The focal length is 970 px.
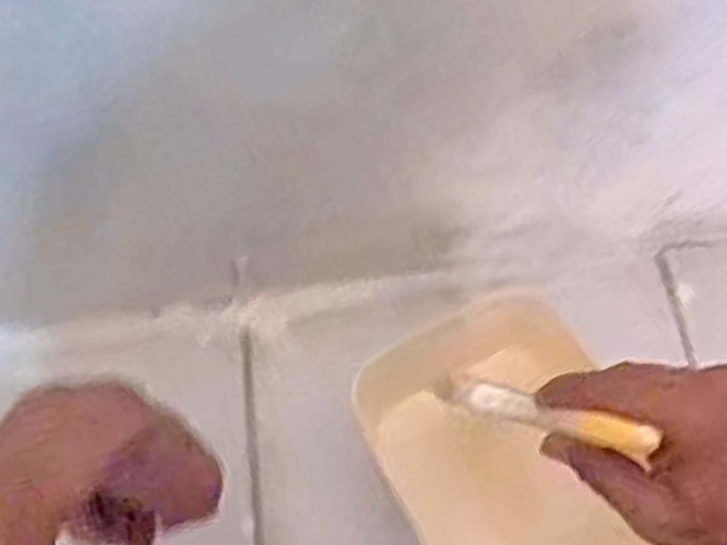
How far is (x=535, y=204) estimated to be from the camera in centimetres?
61.2

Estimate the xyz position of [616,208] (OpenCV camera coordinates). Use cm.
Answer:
(16.2, -4.1, 61.9)

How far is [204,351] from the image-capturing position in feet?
2.168

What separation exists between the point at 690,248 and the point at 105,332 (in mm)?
397

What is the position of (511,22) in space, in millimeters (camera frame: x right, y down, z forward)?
(74, -125, 485)

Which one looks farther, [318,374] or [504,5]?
[318,374]

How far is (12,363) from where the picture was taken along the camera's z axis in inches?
25.13

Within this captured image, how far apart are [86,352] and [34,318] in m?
0.041

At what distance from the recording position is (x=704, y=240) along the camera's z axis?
64.6 cm

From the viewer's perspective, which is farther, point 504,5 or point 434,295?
point 434,295

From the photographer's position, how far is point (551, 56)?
50.1 centimetres

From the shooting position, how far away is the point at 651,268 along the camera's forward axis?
0.650 metres

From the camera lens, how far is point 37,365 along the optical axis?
64.4 cm

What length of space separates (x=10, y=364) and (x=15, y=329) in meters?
0.024

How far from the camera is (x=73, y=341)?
25.57 inches

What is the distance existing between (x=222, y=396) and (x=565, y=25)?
326mm

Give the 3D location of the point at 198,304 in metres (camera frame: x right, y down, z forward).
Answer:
(-0.112, 0.022, 0.665)

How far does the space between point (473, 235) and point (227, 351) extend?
0.182 meters

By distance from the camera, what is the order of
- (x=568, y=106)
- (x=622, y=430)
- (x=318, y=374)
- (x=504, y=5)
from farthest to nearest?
(x=318, y=374) > (x=568, y=106) > (x=504, y=5) > (x=622, y=430)

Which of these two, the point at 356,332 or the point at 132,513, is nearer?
the point at 132,513

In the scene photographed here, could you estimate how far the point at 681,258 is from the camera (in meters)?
0.650

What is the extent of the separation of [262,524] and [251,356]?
0.364 ft

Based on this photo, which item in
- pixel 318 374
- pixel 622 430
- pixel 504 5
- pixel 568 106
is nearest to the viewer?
pixel 622 430
